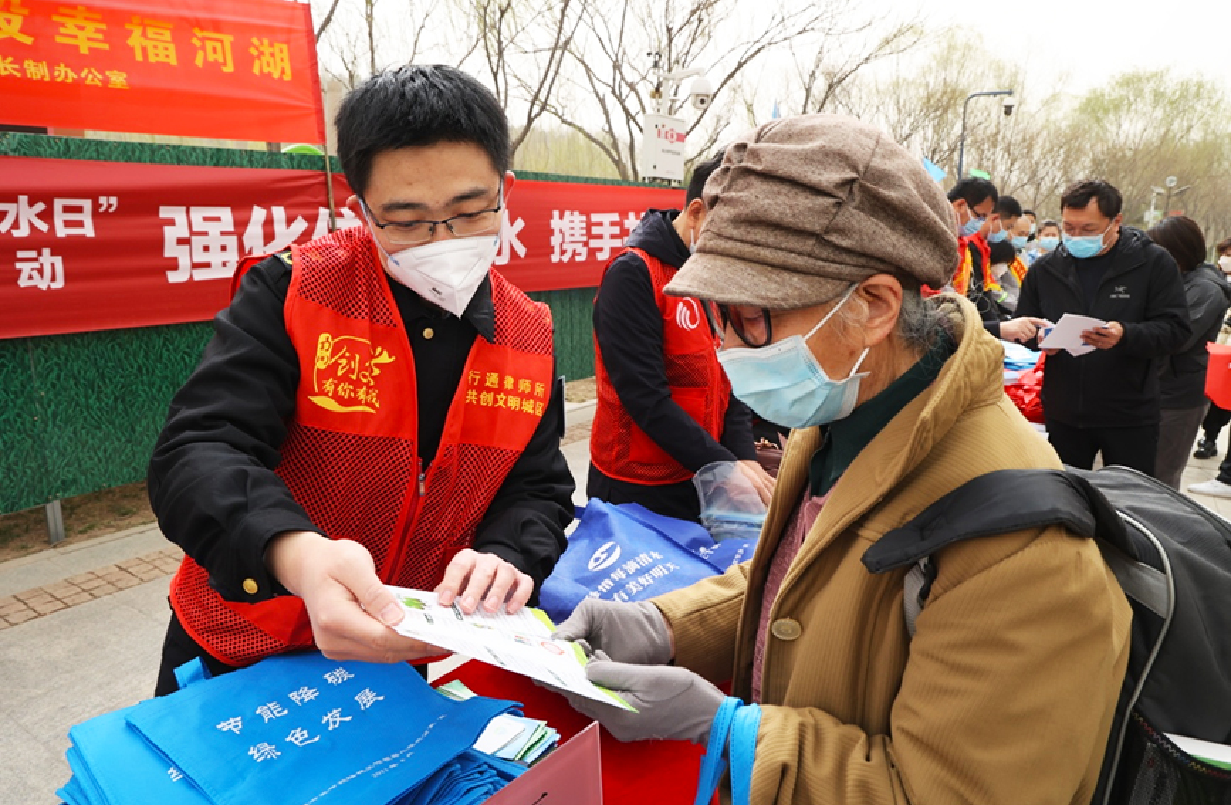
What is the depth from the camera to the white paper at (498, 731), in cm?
110.3
